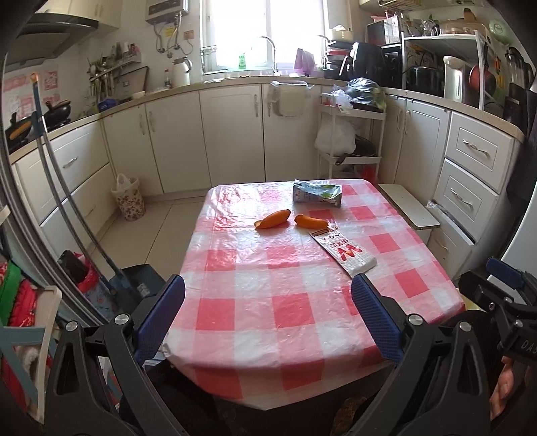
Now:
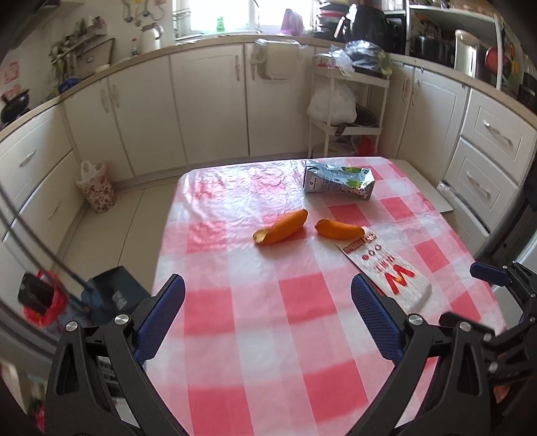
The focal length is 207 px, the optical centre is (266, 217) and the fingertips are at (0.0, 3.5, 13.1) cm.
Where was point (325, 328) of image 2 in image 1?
[290, 273]
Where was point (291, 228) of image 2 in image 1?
[278, 220]
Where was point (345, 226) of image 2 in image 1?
[314, 219]
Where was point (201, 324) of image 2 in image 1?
[216, 265]
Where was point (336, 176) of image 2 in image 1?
[314, 190]
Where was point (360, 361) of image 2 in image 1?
[311, 294]
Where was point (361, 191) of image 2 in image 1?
[332, 199]
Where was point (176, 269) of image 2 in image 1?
[204, 239]
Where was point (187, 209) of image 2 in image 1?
[213, 208]
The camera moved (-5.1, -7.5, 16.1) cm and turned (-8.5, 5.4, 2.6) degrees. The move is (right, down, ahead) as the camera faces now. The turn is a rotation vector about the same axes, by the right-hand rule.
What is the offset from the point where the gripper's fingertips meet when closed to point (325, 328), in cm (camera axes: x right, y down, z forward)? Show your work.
In image 1: (290, 273)
Lens distortion: too large to triangulate
Depth: about 18.9 cm
Right of the camera: about 6.1 cm
Down from the camera: about 11.7 cm
From the fingertips = (right, down, depth) - fingertips = (6.1, 11.7, 18.9) - (0.0, 3.5, 13.1) = (6.1, 8.2, 5.8) cm
Is that point where the fingertips would close? no
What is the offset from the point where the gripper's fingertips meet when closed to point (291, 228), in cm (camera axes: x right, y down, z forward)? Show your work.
In image 1: (278, 220)
Lens distortion: small
Without the rotation = (278, 220) rotated by (8.5, -5.4, -2.6) degrees = (258, 189)
Disparity in y = 189 - 228 = -39 px
Pixels from centre = 189 - 217 = -28 px
Depth = (focal length * move down - pixels from centre * move ahead) / disparity = (207 * (-7.5) - (-28) * 16.1) / (-39) = (-1552.5 - (-450.8)) / (-39) = -1101.7 / (-39) = 28.2 cm
Right of the camera = (x - centre x) * depth / focal length = (291 - 266) * 28.2 / 207 = 3.4 cm
Down from the camera = (y - centre y) * depth / focal length = (228 - 217) * 28.2 / 207 = 1.5 cm
From the fingertips = (right, down, depth) - fingertips = (3.4, 1.5, 28.2) - (0.0, 3.5, 13.1) = (3.4, -2.0, 15.1) cm
Is that point where the fingertips would close? no
